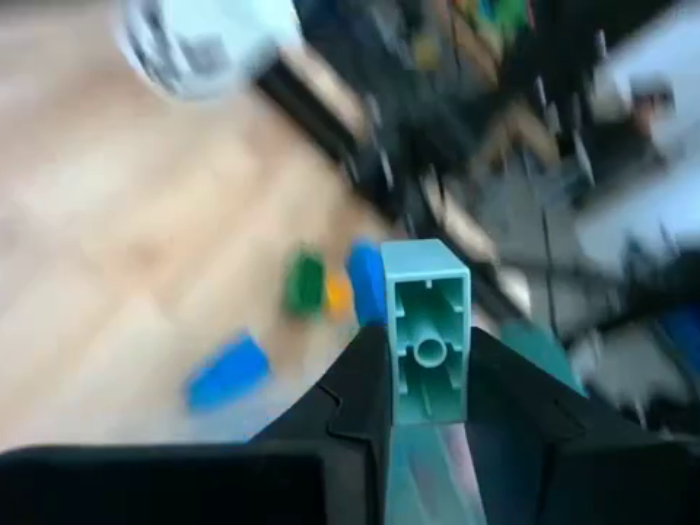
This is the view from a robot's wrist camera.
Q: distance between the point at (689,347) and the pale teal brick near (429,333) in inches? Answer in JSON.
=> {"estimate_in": 193.6}
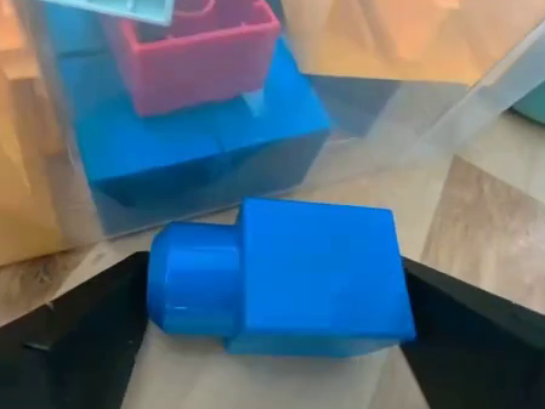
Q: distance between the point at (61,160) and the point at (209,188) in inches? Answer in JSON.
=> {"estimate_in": 1.6}
